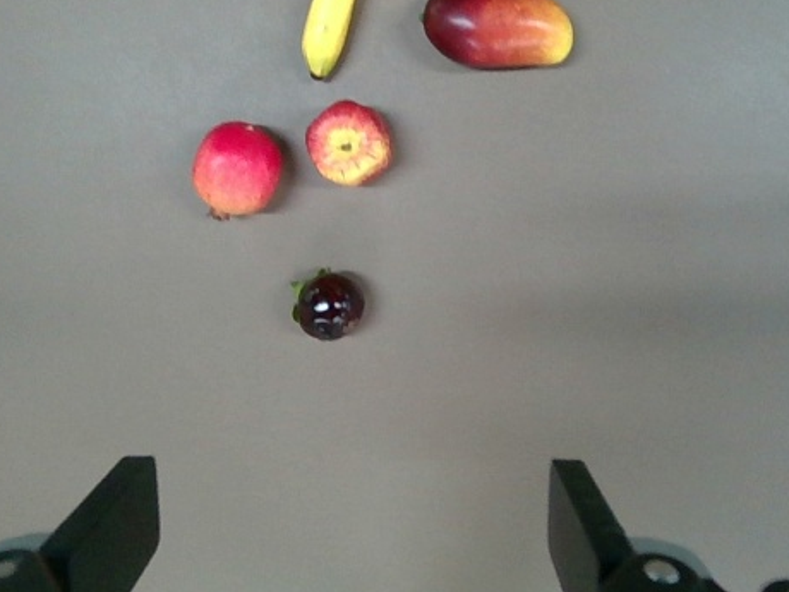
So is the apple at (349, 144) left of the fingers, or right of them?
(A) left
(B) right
(A) left
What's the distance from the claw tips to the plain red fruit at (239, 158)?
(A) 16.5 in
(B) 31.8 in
(A) 16.5 in
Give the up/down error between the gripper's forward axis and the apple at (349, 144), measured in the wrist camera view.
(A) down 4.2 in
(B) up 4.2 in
(B) up 4.2 in
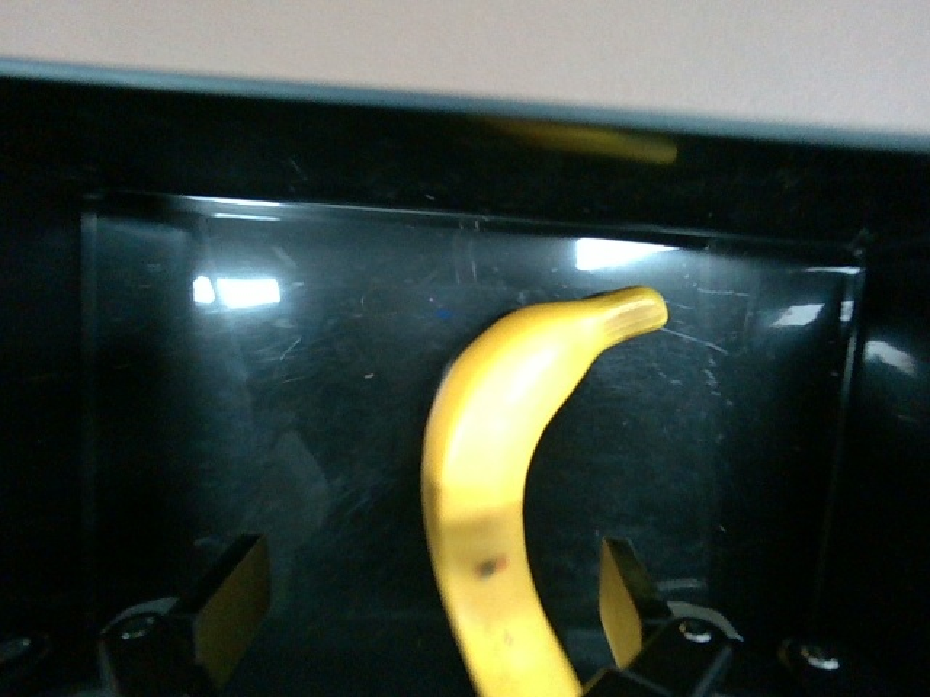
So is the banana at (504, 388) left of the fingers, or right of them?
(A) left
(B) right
(B) right
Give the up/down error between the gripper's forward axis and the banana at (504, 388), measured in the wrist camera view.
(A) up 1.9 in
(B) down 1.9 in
(A) up 1.9 in
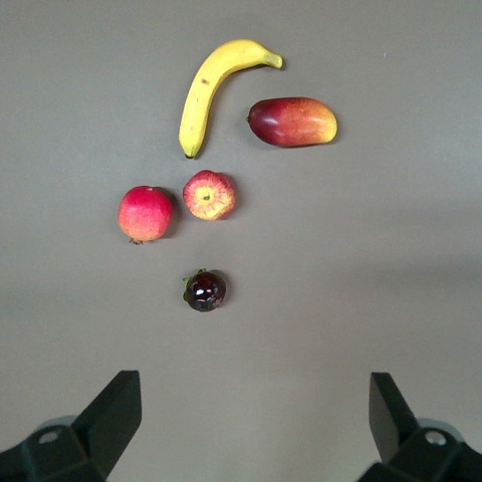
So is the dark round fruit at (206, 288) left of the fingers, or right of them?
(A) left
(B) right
(A) left
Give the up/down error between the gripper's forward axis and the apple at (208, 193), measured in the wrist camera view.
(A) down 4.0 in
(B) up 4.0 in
(B) up 4.0 in
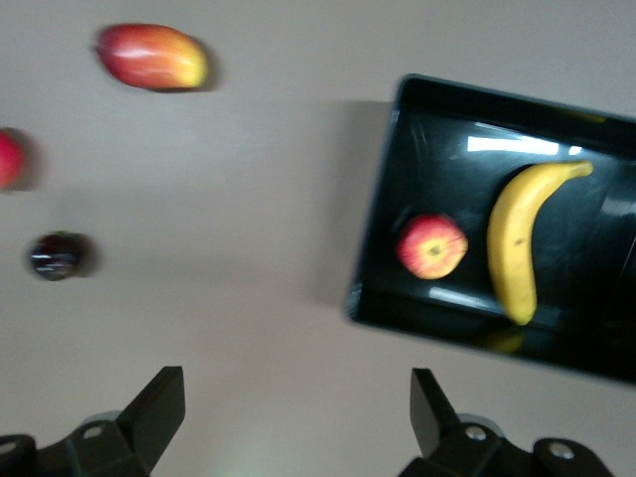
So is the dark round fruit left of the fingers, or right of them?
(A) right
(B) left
(B) left
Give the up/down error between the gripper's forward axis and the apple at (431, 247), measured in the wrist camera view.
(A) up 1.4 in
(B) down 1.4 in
(A) up 1.4 in
